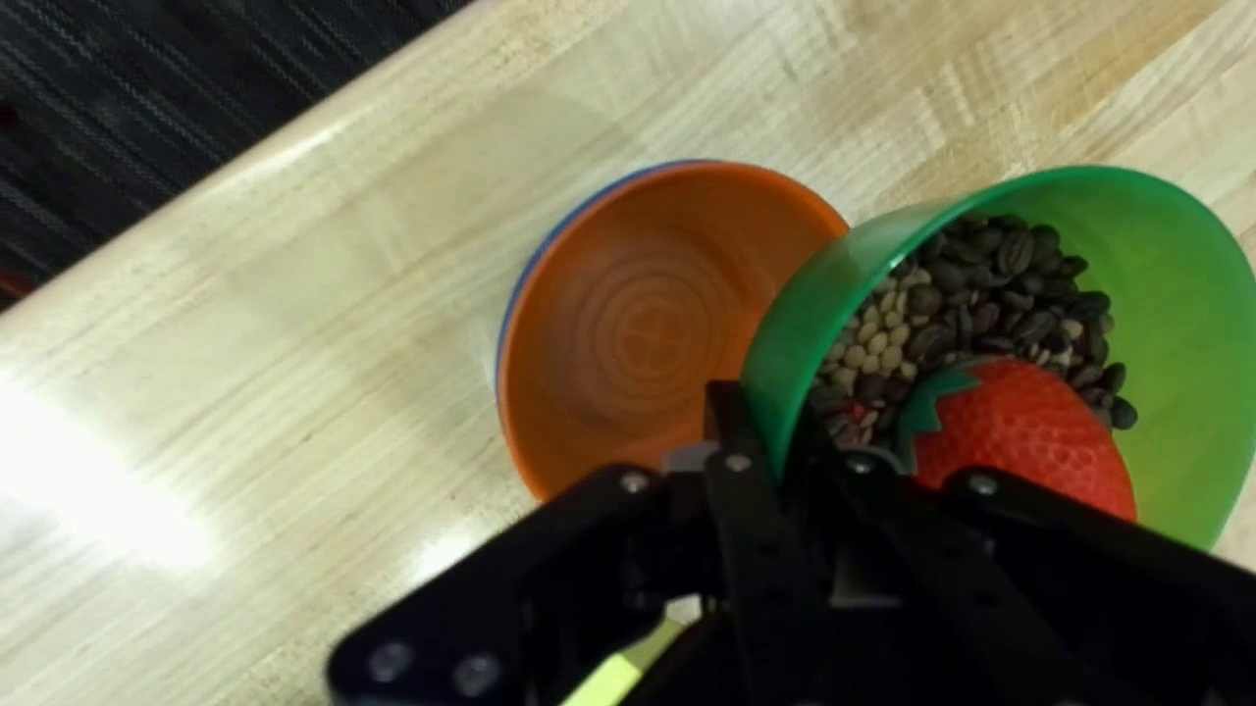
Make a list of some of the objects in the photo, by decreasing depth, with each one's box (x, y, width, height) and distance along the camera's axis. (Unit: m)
- orange bowl: [497, 161, 352, 339], 0.249 m
- dark coffee bean: [1069, 363, 34, 26], 0.184 m
- dark coffee bean: [1098, 363, 28, 31], 0.184 m
- dark coffee bean: [1111, 396, 27, 34], 0.183 m
- dark coffee bean: [1071, 291, 40, 31], 0.182 m
- dark coffee bean: [1012, 311, 47, 37], 0.181 m
- dark coffee bean: [971, 302, 30, 34], 0.180 m
- dark coffee bean: [883, 375, 30, 29], 0.180 m
- dark coffee bean: [1010, 272, 35, 24], 0.179 m
- dark coffee bean: [854, 374, 32, 29], 0.178 m
- dark coffee bean: [905, 324, 50, 38], 0.178 m
- dark coffee bean: [906, 284, 37, 32], 0.175 m
- dark coffee bean: [926, 260, 40, 34], 0.175 m
- dark coffee bean: [995, 230, 38, 47], 0.175 m
- red toy strawberry: [899, 359, 237, 163], 0.160 m

